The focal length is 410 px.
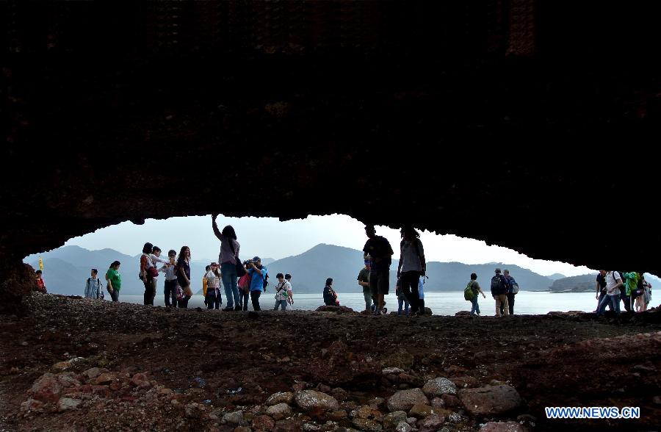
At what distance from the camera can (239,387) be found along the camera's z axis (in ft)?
13.0

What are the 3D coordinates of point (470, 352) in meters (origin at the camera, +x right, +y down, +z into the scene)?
(1.76, 1.71, 5.19)

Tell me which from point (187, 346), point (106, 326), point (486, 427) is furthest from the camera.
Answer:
point (106, 326)

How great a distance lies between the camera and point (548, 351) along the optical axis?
4230mm

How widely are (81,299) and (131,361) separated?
617 centimetres

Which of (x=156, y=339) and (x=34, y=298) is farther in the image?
(x=34, y=298)

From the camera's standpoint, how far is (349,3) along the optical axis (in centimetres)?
494

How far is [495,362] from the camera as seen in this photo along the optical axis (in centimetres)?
469

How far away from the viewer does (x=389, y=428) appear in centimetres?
312

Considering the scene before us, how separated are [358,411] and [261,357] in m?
1.88

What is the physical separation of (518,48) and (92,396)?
5787 mm

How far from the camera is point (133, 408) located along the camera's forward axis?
3.44 m

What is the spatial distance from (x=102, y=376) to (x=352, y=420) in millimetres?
2618

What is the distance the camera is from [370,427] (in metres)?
3.14

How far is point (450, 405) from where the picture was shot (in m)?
3.37

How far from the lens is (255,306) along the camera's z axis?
457 inches

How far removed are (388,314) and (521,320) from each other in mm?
3216

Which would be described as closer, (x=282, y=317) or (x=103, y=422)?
(x=103, y=422)

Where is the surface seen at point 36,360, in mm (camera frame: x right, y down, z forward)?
(-3514, 1724, 4930)

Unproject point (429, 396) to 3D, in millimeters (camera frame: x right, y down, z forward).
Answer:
(846, 1545, 3535)

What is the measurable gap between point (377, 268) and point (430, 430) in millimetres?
6846

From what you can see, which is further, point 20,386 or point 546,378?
point 20,386

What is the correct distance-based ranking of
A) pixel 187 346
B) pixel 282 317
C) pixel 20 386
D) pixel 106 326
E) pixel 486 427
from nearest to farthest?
pixel 486 427, pixel 20 386, pixel 187 346, pixel 106 326, pixel 282 317
